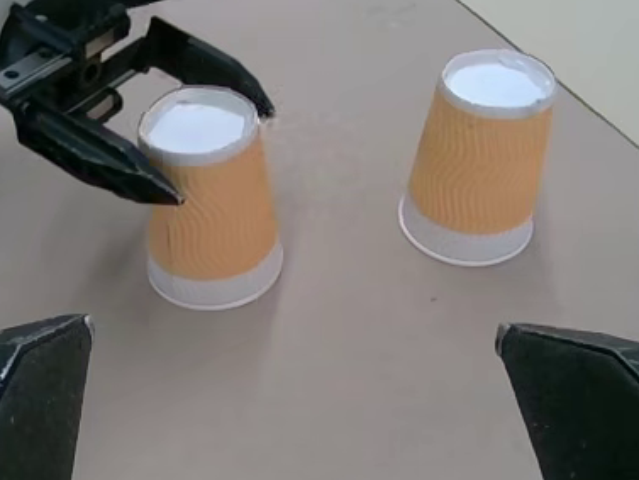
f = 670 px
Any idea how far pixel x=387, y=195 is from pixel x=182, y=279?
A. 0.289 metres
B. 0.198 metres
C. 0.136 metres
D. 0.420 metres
C

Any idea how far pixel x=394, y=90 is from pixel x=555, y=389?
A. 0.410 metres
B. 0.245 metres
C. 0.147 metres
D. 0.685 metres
A

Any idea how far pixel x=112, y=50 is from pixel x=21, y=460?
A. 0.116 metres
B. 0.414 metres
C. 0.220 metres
B

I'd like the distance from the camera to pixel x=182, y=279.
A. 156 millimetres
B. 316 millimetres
B

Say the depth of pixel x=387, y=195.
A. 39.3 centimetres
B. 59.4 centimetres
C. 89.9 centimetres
A

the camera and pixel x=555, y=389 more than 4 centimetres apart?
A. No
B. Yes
B

